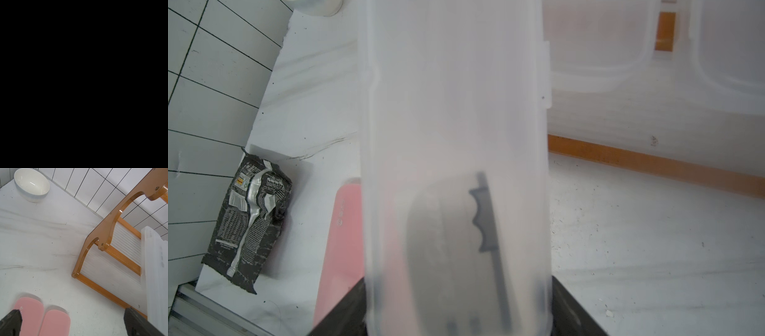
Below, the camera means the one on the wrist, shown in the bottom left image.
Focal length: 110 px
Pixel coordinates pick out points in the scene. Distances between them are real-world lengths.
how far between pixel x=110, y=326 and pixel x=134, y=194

37.8 cm.

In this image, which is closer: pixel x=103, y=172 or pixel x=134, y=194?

Pixel x=134, y=194.

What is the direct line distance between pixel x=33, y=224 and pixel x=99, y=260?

28.2 cm.

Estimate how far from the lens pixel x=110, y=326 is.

38.6 cm.

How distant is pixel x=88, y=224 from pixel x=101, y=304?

32.0 cm.

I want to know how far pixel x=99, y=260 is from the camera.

45.9 cm.

